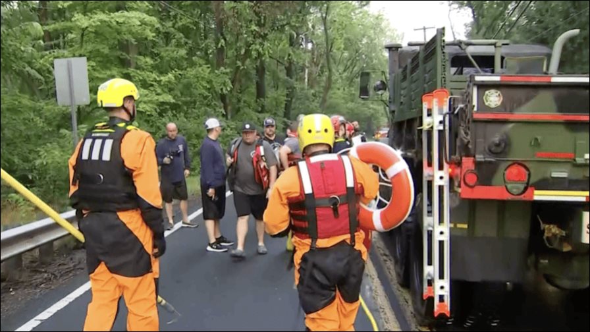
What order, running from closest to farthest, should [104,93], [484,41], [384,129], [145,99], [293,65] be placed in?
[104,93] → [145,99] → [484,41] → [293,65] → [384,129]

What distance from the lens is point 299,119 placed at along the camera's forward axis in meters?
3.60

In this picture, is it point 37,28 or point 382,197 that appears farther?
point 382,197

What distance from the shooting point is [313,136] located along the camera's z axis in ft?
10.8

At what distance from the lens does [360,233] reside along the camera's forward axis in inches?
132

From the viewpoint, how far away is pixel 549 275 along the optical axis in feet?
13.6

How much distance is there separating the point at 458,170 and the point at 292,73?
4.22 metres

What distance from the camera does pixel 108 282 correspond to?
11.3 ft

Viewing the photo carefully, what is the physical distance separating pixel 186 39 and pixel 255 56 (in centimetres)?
75

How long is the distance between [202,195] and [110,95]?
3619 millimetres

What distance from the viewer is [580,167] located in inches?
140

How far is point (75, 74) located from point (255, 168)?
341 centimetres

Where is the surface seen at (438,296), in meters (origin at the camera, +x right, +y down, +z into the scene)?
(1.01, 0.91, 3.87)

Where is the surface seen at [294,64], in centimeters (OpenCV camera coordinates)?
(-1, -132, 721)

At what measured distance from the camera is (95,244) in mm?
3391

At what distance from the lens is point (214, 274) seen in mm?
5875

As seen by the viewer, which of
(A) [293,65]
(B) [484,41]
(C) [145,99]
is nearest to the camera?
(C) [145,99]

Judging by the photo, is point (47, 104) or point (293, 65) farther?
point (293, 65)

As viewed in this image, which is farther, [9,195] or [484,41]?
[484,41]

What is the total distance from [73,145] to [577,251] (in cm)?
351

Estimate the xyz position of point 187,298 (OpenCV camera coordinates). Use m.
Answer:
(-0.94, 1.16, 4.82)

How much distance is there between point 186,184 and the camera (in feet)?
22.9

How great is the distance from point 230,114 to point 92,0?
5.98 feet
